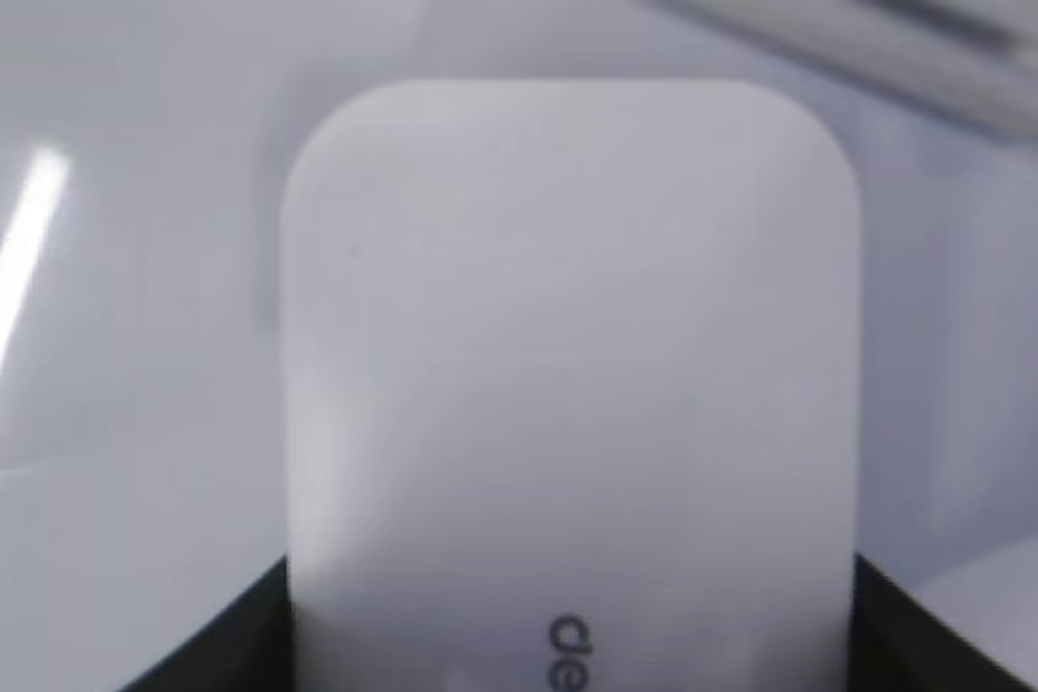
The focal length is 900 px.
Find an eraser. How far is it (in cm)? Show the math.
Pixel: (571, 461)
Endpoints: (288, 480), (855, 480)
Size in pixels = 855 - 288 = 567 px
True size ≈ 6.0 cm
Distance = focal length * true size / size in pixels = 900 * 6.0 / 567 = 9.5 cm
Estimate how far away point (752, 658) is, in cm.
9.7
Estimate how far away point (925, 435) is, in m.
0.120
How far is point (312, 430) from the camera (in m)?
0.094
